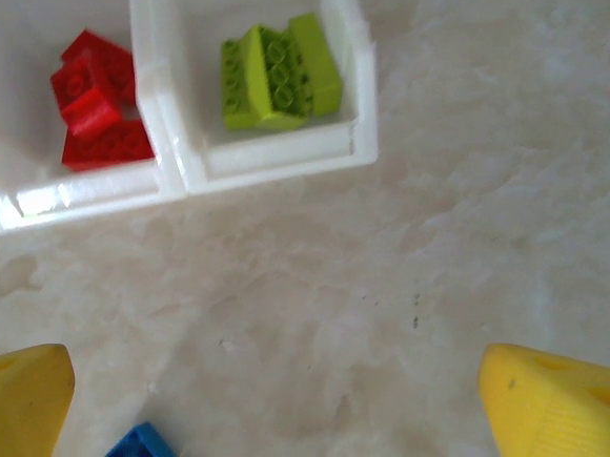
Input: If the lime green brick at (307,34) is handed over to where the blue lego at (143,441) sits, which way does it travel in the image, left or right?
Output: left
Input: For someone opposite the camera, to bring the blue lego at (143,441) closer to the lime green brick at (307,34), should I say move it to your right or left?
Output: left
